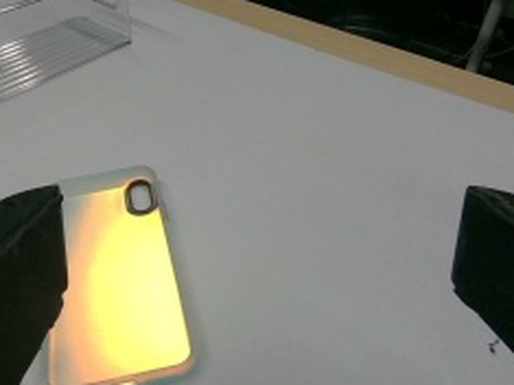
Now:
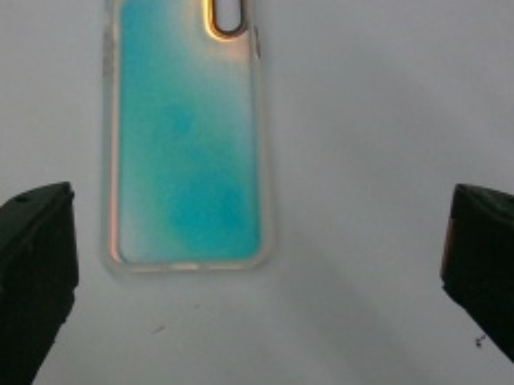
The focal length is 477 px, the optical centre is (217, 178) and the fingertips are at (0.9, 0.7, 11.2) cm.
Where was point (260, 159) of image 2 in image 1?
[179, 287]
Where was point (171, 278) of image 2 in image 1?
out of view
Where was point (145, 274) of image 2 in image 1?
out of view
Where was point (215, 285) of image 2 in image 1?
out of view
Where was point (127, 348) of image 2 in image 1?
out of view
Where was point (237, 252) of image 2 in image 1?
[170, 360]
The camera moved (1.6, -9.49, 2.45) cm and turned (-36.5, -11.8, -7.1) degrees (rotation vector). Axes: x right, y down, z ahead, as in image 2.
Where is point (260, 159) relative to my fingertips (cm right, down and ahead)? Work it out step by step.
In image 1: (179, 287)
Lens distortion: small
With the camera's turn undone = (179, 287) rotated by (36.5, 11.8, 7.1) degrees = (288, -31)
Parallax in y = -31 - 159 = -190 px
Pixels from centre = -31 - 178 = -209 px
Depth = (focal length * move down - pixels from centre * move ahead) / parallax = (477 * (-9.49) - (-209) * 2.45) / (-190) = (-4526.73 - (-512.05)) / (-190) = -4014.68 / (-190) = 21.1 cm
Right of the camera = (x - centre x) * depth / focal length = (260 - 217) * 21.1 / 477 = 1.9 cm
Down from the camera = (y - centre y) * depth / focal length = (159 - 178) * 21.1 / 477 = -0.8 cm
From the fingertips = (right, down, depth) - fingertips = (1.9, -0.8, 21.1) - (0.9, 0.7, 11.2) = (1.0, -1.5, 9.9) cm
Between the fingers? no
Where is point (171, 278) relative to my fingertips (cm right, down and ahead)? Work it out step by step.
In image 1: out of view, so can't triangulate
Depth: about 20.8 cm
Right of the camera = (x - centre x) * depth / focal length = (171 - 217) * 20.8 / 477 = -2.0 cm
Down from the camera = (y - centre y) * depth / focal length = (278 - 178) * 20.8 / 477 = 4.4 cm
From the fingertips = (right, down, depth) - fingertips = (-2.0, 4.4, 20.8) - (0.9, 0.7, 11.2) = (-2.9, 3.7, 9.6) cm
Between the fingers? no
